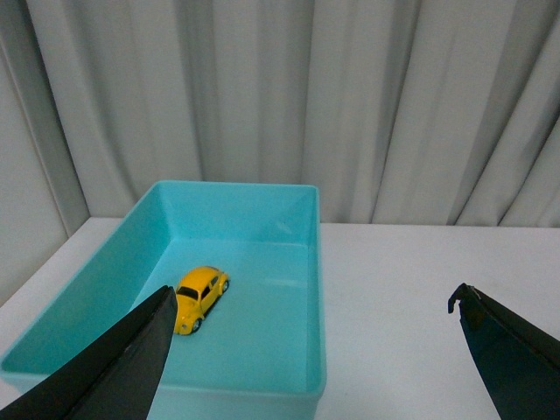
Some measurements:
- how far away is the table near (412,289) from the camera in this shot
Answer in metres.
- Approximately 0.471 m.
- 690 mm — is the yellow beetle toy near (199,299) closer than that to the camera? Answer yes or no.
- Yes.
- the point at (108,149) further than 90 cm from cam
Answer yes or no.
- No.
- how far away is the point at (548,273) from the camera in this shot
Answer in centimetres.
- Approximately 50.2 cm.
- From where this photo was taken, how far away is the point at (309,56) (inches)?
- Approximately 17.4 in.
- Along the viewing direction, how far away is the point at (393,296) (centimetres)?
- Approximately 45.8 cm.
